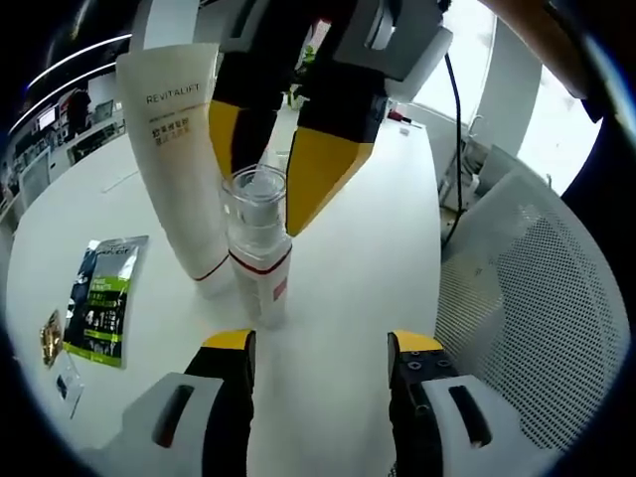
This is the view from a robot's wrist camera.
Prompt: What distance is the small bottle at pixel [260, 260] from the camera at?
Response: 3.7 in

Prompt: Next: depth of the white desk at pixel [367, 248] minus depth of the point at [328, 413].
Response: 5.0 in

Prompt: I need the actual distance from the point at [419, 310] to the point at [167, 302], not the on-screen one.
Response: 9.6 in

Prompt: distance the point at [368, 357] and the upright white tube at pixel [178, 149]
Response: 7.5 in

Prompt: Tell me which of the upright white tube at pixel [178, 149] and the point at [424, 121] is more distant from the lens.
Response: The point at [424, 121]

